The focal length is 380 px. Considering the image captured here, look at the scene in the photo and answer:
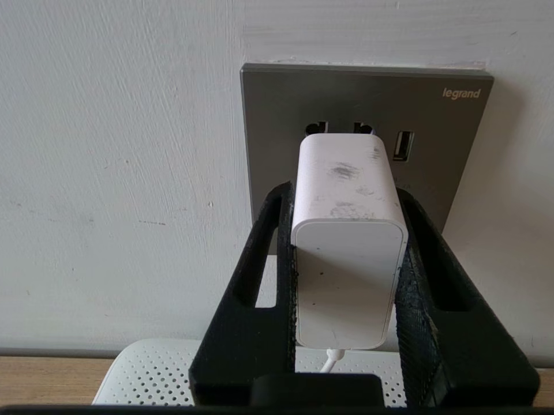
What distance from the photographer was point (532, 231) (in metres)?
0.168

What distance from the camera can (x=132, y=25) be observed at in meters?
0.129

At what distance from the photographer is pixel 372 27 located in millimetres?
121

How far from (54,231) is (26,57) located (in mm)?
86

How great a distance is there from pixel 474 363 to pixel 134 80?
0.138 meters

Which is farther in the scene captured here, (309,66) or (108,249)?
(108,249)

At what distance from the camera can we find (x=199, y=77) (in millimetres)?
138

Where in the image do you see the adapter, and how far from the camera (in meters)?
[348,241], 0.098 meters

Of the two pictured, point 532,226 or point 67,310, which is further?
point 67,310

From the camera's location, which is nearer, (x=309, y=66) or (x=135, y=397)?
(x=309, y=66)

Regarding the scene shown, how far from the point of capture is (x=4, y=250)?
203 mm

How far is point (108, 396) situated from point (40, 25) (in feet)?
0.563

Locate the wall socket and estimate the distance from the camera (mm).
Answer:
(284, 114), 134 mm

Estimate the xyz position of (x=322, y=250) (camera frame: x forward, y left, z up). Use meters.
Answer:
(0.100, -0.013, -0.012)

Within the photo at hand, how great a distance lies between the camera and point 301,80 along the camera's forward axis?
4.95 inches

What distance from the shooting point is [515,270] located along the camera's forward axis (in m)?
0.185

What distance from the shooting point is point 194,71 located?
0.136 metres

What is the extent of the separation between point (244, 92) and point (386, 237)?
2.76 inches

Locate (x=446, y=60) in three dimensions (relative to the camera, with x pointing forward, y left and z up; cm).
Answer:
(12.5, -5.9, 5.1)
